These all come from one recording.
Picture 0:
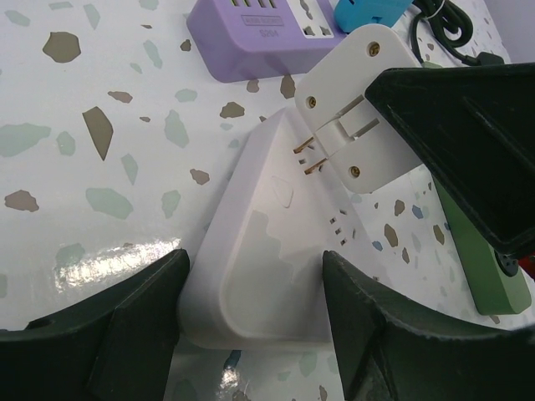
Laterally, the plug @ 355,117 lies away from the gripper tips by 1.8 inches to the right.
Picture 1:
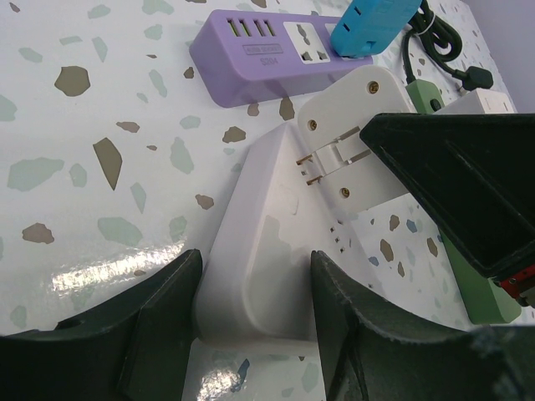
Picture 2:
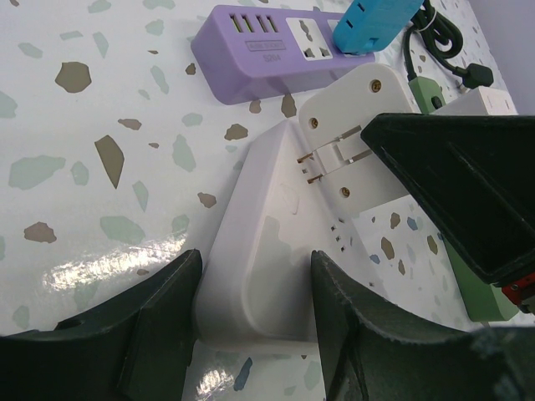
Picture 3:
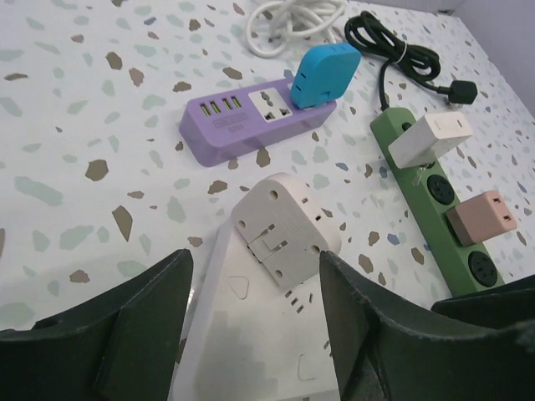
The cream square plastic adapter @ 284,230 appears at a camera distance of 7.6 inches.
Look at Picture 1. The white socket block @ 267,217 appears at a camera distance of 5.6 inches.
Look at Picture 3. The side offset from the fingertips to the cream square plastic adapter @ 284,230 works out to 0.6 inches to the right.
